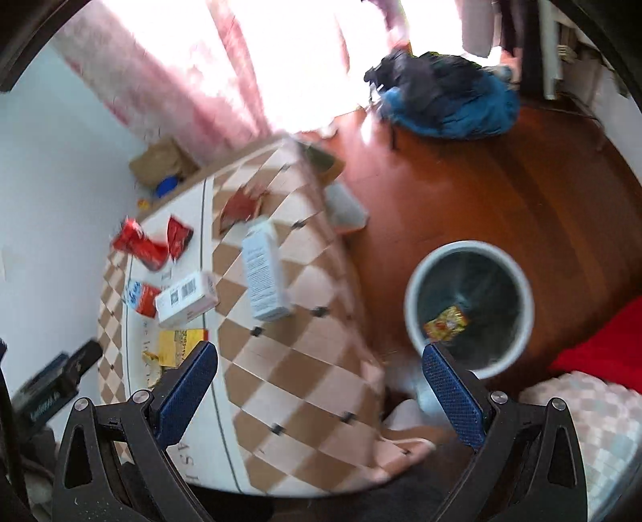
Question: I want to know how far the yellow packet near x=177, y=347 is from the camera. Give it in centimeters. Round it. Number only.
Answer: 29

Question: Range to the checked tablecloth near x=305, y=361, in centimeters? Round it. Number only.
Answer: 25

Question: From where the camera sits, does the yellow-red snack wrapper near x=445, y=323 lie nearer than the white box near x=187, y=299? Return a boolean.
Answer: false

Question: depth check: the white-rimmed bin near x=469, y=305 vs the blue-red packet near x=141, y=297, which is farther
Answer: white-rimmed bin

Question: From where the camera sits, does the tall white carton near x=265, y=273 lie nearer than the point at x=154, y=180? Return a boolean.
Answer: true

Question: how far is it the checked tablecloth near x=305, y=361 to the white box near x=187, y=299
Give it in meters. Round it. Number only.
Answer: 0.17

